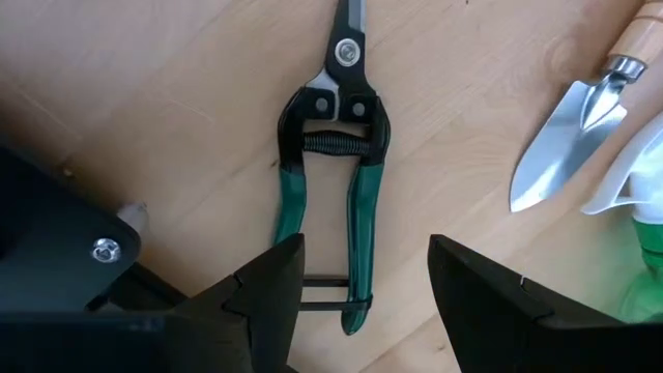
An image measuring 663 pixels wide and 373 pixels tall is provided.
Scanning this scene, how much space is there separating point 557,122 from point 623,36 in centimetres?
4.6

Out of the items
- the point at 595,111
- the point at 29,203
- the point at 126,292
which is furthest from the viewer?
the point at 595,111

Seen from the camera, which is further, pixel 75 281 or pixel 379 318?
pixel 379 318

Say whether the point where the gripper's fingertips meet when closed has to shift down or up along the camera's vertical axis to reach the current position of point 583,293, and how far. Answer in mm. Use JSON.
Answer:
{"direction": "down", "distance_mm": 50}

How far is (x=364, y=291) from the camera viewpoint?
0.171 m

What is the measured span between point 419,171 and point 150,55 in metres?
0.121

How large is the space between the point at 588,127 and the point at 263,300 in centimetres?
18.0

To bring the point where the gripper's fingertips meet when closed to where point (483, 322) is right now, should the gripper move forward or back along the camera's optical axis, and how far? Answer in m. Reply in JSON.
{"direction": "back", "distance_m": 0.036}

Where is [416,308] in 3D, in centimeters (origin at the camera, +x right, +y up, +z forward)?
(4.8, -6.9, 19.4)

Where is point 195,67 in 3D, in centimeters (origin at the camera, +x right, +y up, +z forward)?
(-5.2, 4.5, 12.4)

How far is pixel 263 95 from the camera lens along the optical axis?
13.3cm

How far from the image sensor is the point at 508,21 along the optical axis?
141mm

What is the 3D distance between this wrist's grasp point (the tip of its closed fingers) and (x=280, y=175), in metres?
0.056

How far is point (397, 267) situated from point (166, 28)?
14.9cm

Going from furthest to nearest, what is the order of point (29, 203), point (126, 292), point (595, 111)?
point (595, 111) → point (126, 292) → point (29, 203)

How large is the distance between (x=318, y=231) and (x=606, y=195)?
16.2 cm

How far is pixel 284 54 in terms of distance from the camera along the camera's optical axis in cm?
12.9

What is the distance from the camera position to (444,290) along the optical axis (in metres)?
0.092

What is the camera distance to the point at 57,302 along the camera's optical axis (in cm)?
12.2

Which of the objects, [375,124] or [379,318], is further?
[379,318]

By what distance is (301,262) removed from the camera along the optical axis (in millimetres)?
96

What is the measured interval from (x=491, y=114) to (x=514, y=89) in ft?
0.048

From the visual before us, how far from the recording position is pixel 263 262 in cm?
8.1

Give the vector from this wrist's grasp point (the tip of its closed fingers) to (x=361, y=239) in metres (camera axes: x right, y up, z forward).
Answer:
(0.003, -0.005, 0.051)

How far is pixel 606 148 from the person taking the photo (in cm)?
17.8

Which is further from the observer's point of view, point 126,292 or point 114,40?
point 126,292

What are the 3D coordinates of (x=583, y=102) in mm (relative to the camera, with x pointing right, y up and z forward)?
(120, 42, 160)
